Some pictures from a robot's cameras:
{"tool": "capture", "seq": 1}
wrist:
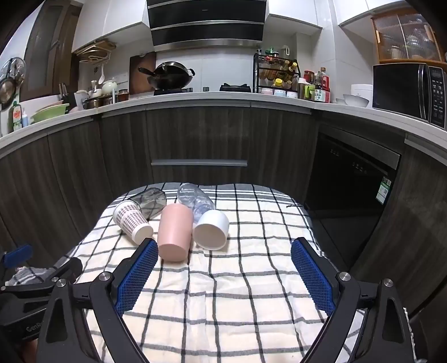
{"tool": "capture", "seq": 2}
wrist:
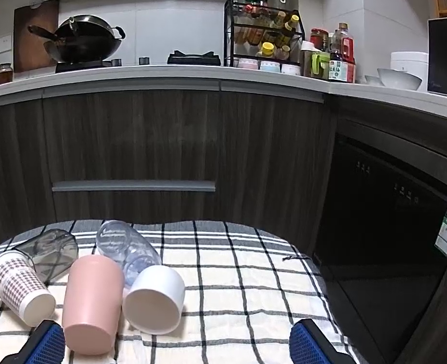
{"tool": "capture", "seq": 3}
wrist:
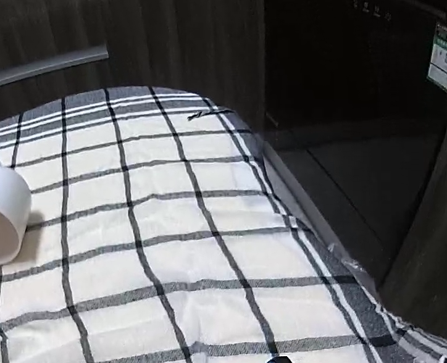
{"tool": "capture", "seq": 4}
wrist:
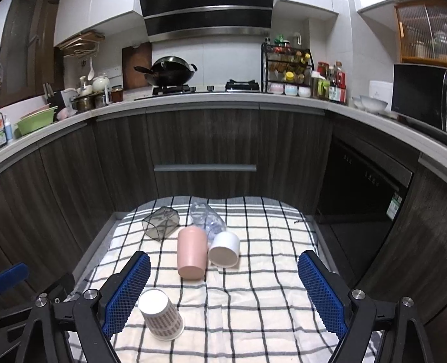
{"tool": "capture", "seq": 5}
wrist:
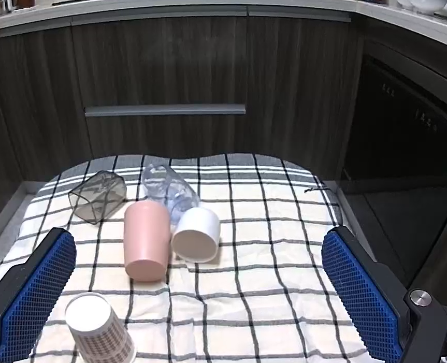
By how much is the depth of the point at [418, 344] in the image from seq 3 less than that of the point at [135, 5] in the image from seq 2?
107.2 centimetres

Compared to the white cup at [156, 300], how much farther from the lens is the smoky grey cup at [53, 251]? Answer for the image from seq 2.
9.0 centimetres

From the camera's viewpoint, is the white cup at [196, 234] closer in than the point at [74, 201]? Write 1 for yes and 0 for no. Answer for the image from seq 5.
1

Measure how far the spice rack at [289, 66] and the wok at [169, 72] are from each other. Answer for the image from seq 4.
79.1 centimetres

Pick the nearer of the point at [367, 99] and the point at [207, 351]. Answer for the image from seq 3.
the point at [207, 351]

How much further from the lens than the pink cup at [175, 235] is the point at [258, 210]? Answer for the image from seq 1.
17.5 centimetres

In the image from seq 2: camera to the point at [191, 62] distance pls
107.1 centimetres

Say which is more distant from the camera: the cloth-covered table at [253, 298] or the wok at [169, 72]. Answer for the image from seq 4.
the wok

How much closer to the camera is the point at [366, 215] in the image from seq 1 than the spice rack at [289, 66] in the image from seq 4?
68.1 centimetres

